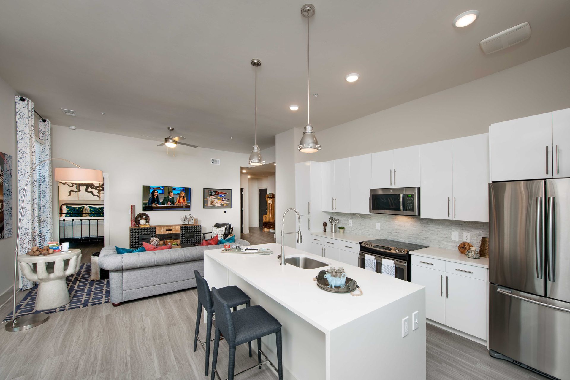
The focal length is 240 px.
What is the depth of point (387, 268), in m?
3.342
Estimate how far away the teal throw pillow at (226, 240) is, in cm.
444.9
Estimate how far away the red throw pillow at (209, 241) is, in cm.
432.0
